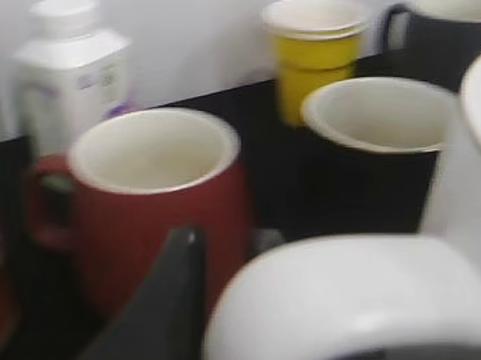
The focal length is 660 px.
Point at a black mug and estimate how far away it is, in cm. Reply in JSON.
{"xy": [457, 22], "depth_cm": 45.6}
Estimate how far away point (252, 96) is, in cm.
54.2
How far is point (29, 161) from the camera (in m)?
0.457
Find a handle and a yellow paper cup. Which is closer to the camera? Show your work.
Handle: pixel (53, 236), depth ≈ 35.2 cm
Yellow paper cup: pixel (315, 31), depth ≈ 46.0 cm
Depths: 35.2 < 46.0
Answer: handle
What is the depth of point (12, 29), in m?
0.464
